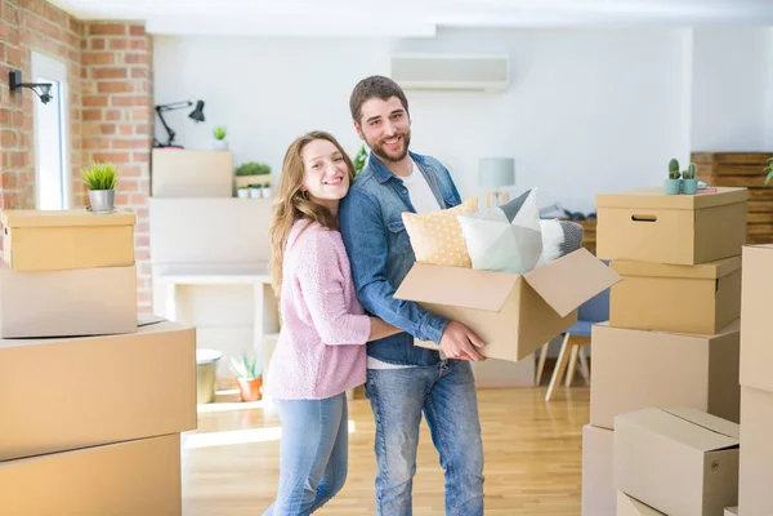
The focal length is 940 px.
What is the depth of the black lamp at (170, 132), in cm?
587.9
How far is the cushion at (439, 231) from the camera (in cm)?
220.1
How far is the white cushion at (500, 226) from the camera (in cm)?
214.3
